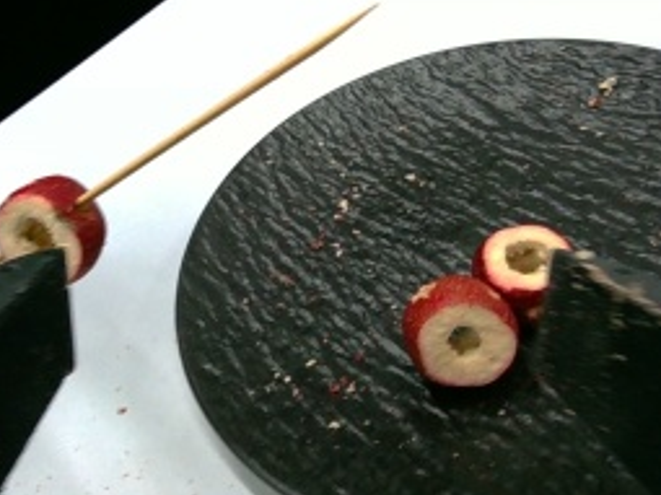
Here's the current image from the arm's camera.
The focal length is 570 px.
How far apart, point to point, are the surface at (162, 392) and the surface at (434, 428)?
Approximately 10.9 cm
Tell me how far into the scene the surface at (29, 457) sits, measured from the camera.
Approximately 21.4 cm
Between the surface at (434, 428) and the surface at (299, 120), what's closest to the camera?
The surface at (434, 428)
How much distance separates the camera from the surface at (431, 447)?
Approximately 16.1 cm
